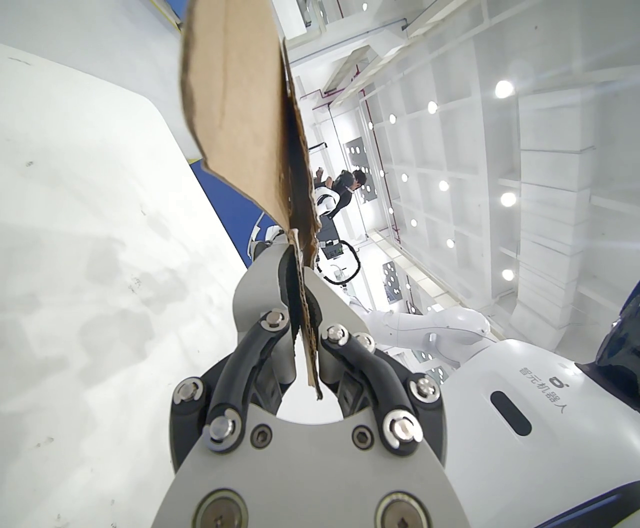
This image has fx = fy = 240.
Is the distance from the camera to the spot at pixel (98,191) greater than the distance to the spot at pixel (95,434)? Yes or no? yes
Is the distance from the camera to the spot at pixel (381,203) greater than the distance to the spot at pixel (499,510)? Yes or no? yes
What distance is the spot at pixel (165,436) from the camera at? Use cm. about 26.2 cm
